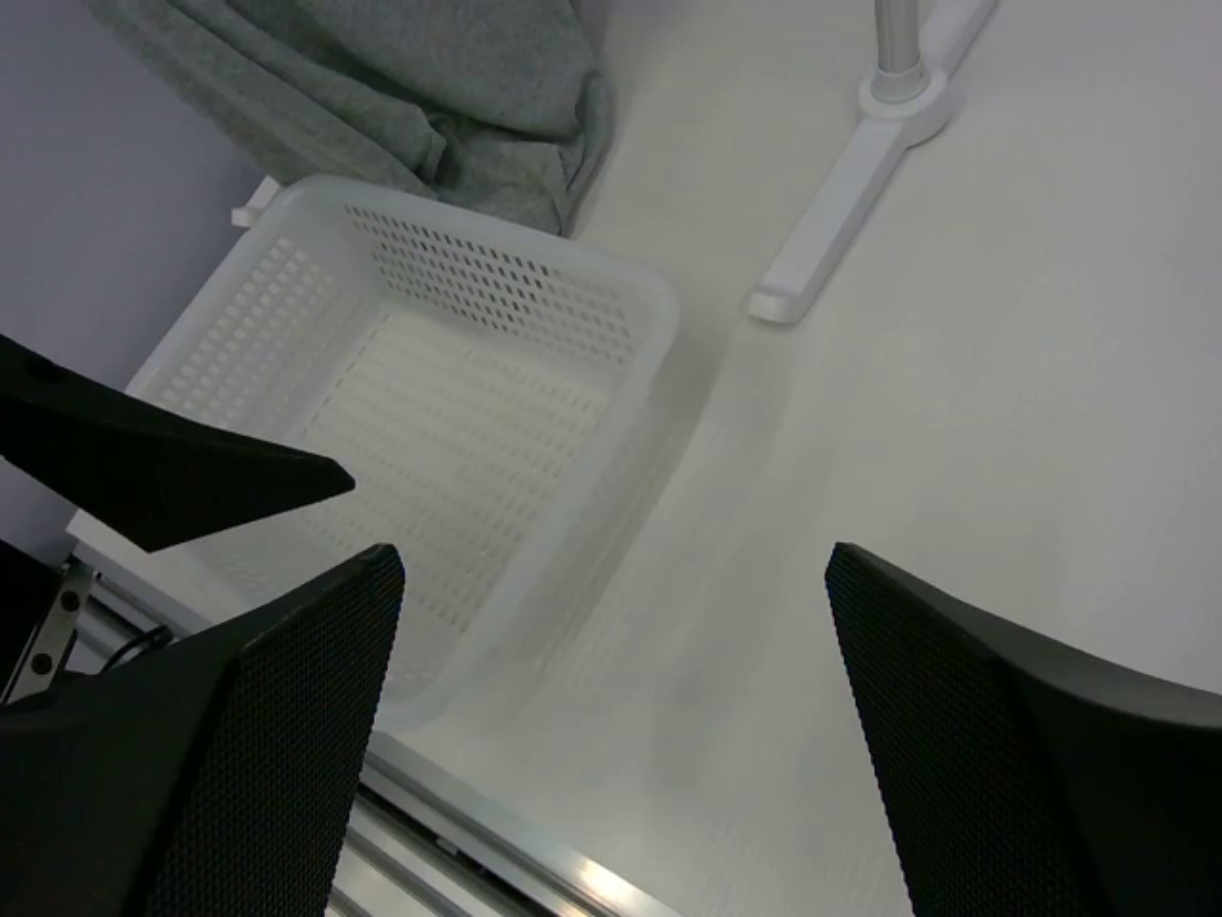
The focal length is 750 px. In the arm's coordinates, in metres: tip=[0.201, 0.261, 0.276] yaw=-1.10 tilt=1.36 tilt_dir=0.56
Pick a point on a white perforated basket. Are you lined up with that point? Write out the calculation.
White perforated basket: pixel (440, 383)
Where the gripper would land if lowered straight down: (811, 732)
Offset right in the image ≈ -0.235 m
Offset up in the image ≈ 0.252 m
Image right, in the arm's axes = (cos(yaw), sin(yaw)) = (cos(-1.10), sin(-1.10)) = (0.454, -0.891)
Image up, in the arm's axes = (-sin(yaw), cos(yaw)) = (0.891, 0.454)
Move = offset right * image right + offset up * image up = -0.235 * (0.454, -0.891) + 0.252 * (0.891, 0.454) = (0.118, 0.324) m
New position = tip + move = (0.201, 0.261) + (0.118, 0.324) = (0.319, 0.585) m
Distance to move = sqrt(0.118^2 + 0.324^2) = 0.345 m
Lined up (within 0.02 m)? 0.345 >= 0.02, so no
